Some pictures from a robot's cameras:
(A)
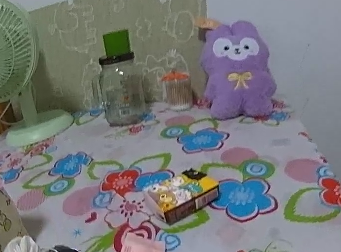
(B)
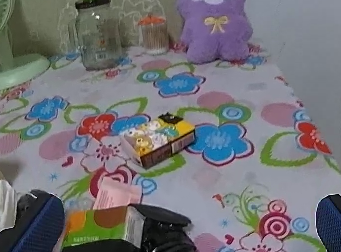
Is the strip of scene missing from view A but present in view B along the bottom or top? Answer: Bottom.
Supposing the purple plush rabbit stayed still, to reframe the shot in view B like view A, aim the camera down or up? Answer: Up.
